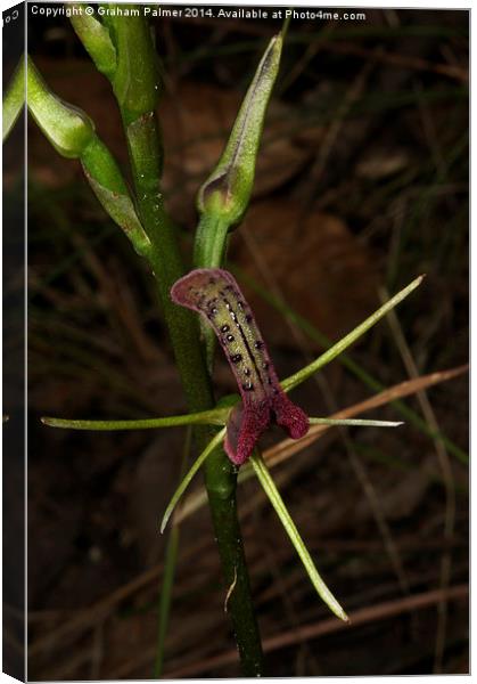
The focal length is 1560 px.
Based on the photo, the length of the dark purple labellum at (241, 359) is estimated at 1.7 cm.
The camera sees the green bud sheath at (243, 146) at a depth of 14.6 cm.
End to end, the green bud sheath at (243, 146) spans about 1.8 cm.
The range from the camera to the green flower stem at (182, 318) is 14.7 cm.
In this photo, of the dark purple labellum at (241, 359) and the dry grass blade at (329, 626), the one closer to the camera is the dark purple labellum.
